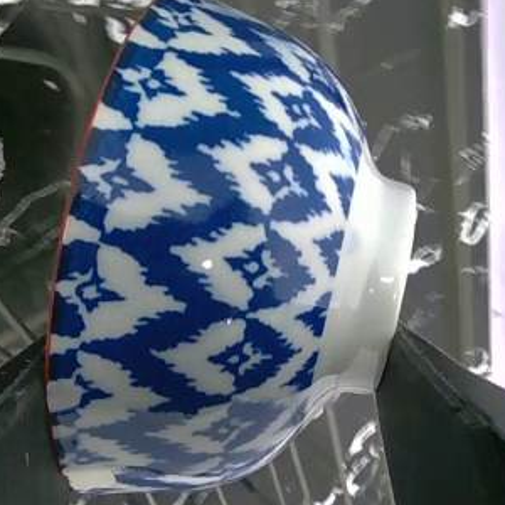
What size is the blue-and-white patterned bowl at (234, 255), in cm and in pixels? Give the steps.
True span ≈ 8.9 cm
Opposite edges: (185, 486), (280, 32)
Span in pixels = √((280 - 185)² + (486 - 32)²) = 464 px
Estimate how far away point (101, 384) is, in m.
0.106
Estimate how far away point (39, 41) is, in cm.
21.8
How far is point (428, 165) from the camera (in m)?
0.371
